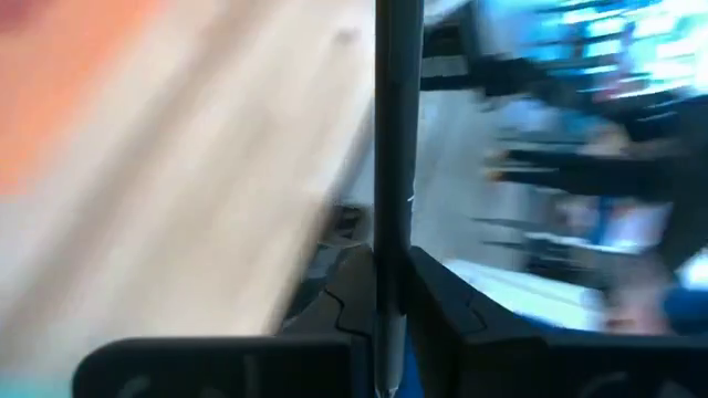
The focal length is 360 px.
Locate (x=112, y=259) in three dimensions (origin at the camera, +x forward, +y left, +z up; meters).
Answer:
(0.207, 0.142, -0.033)

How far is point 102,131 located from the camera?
0.639ft

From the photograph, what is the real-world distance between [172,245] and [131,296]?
3.8 cm

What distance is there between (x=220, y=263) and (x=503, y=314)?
24.2 cm

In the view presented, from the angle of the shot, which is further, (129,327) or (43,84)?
(129,327)

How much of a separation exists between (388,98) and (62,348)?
0.225 m

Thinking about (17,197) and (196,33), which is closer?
(17,197)

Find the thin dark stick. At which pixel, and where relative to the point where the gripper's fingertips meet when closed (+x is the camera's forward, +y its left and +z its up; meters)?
[395,166], offset (-0.025, 0.001, 0.028)

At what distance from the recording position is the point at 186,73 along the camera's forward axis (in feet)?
0.754

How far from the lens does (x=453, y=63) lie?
2.092ft

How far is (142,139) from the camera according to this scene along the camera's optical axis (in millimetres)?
212

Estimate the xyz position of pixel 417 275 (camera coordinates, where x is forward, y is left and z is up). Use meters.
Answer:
(0.083, -0.014, -0.017)

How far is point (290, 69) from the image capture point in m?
0.304

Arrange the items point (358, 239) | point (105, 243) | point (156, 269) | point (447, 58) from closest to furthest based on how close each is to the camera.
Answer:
1. point (105, 243)
2. point (156, 269)
3. point (358, 239)
4. point (447, 58)

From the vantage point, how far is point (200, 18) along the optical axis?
233 millimetres

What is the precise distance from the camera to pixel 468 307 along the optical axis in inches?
2.65

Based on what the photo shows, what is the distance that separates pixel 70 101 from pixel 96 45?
33 mm

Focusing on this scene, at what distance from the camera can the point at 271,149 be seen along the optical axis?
11.69 inches
